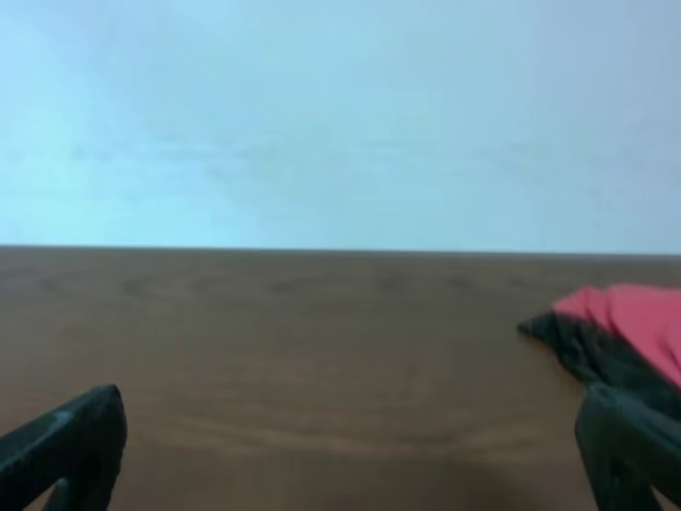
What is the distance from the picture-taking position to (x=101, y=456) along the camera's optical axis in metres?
0.09

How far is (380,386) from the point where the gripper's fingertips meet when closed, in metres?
0.34

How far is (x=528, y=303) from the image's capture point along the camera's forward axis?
0.54m

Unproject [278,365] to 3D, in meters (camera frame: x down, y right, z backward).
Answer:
(0.108, -0.060, -0.453)

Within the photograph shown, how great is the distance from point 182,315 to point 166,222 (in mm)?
195

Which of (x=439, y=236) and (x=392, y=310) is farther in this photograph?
(x=439, y=236)

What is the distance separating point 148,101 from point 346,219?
302 millimetres

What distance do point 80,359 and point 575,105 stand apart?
0.63m

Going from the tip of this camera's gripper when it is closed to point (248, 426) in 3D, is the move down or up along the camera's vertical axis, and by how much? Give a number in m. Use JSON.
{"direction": "down", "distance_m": 0.109}

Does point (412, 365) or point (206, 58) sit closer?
point (412, 365)

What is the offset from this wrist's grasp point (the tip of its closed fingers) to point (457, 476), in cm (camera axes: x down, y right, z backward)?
(13.0, 8.6, -24.5)

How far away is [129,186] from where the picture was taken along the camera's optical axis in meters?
0.65

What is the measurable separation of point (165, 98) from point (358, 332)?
38.8 centimetres

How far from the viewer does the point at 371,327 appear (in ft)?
1.66

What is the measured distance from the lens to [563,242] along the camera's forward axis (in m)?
0.64

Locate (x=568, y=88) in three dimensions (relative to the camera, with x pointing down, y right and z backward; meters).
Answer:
(-0.204, 0.279, -0.555)

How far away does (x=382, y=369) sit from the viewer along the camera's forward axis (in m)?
0.45

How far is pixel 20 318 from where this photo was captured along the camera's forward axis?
0.53 meters

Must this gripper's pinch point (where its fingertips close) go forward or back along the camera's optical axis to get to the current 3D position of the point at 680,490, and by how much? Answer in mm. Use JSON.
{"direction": "back", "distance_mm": 30}

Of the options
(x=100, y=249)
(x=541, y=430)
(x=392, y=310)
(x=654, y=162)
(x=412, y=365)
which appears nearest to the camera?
(x=541, y=430)

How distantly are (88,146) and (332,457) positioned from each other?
530 millimetres

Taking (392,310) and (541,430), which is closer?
(541,430)

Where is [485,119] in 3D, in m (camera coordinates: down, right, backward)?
(-0.171, 0.184, -0.576)

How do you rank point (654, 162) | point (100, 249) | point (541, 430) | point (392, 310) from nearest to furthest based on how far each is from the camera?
point (541, 430) < point (392, 310) < point (654, 162) < point (100, 249)

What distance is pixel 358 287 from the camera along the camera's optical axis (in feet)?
1.90

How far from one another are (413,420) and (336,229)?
0.33 m

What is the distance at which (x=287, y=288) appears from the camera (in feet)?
1.90
